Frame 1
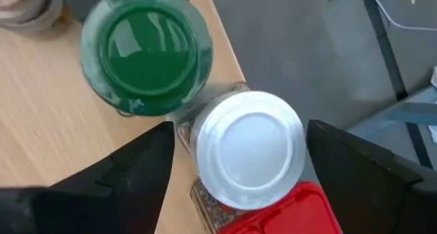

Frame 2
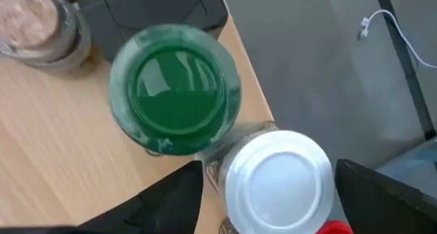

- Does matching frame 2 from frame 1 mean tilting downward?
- No.
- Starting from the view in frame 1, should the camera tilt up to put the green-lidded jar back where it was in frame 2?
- Yes.
